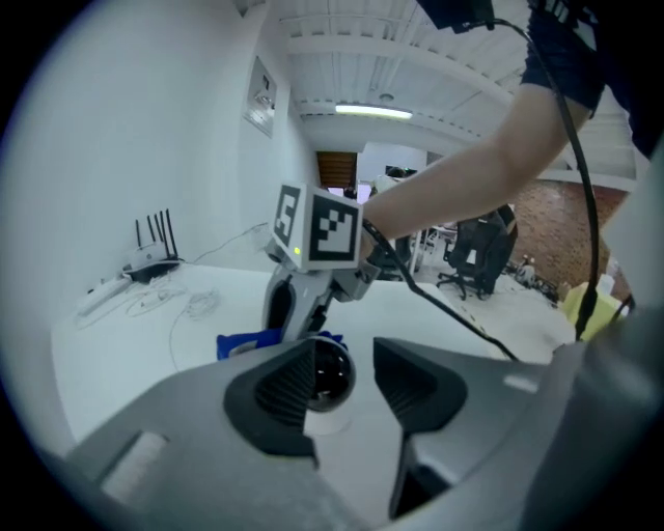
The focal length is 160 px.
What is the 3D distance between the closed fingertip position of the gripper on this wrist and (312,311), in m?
0.046

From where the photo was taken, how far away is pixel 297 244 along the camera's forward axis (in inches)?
4.38

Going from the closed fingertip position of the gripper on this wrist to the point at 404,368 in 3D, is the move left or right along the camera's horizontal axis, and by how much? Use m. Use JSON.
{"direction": "right", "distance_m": 0.021}

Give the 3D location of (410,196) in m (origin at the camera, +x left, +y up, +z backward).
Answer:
(-0.085, 0.080, -0.170)

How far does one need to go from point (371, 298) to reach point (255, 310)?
28.0 cm

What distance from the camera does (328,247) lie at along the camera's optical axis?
12.2cm

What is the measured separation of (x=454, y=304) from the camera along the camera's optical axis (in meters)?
1.522

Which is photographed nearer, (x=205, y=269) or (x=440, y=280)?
(x=205, y=269)

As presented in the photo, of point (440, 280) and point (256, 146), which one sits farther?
point (440, 280)

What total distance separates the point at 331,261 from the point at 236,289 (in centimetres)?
37.9

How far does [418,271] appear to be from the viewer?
7.486ft

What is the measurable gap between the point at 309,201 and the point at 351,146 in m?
4.413

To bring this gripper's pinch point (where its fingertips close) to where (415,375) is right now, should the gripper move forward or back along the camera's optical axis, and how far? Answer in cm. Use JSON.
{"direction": "back", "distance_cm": 6.0}

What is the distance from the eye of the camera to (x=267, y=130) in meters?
1.023

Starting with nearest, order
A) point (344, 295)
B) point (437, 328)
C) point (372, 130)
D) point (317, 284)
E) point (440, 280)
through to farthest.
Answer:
point (317, 284) → point (344, 295) → point (437, 328) → point (440, 280) → point (372, 130)

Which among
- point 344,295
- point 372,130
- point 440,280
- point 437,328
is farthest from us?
point 372,130

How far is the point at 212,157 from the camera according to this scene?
29.16 inches

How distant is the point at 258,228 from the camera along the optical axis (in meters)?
1.180

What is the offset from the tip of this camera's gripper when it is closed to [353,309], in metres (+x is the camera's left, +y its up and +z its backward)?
(-0.024, -0.051, -0.238)

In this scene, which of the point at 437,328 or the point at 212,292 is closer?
the point at 437,328

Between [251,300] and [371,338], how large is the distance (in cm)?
28.9

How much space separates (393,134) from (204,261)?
3.835 meters

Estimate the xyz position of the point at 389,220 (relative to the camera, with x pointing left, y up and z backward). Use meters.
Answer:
(-0.063, 0.054, -0.188)

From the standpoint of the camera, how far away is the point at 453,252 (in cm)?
160.4

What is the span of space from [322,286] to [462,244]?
1976 mm

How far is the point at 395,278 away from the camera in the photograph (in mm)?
1907

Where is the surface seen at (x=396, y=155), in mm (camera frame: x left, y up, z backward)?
(-1597, 3015, -3711)
